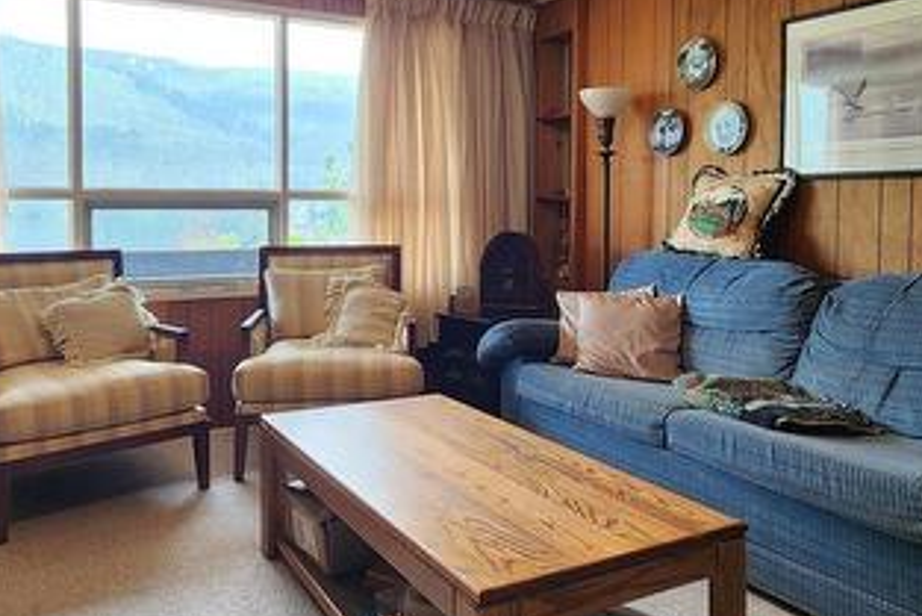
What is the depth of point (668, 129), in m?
3.660
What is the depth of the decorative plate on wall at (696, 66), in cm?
351.0
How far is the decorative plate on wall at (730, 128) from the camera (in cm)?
336.8
